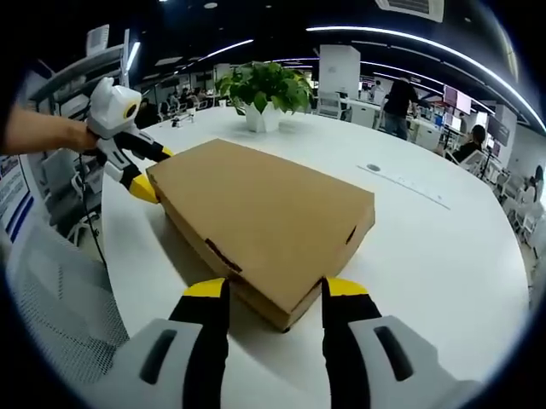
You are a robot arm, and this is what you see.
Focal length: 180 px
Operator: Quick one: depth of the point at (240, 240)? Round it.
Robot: About 12 centimeters
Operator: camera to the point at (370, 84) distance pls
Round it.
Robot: About 417 centimeters
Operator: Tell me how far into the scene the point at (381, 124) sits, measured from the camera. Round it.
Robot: About 237 centimeters
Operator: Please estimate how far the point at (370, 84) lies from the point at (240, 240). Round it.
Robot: About 630 centimeters
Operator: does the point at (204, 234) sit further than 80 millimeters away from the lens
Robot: Yes
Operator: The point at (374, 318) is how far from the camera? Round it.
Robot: About 6 centimeters
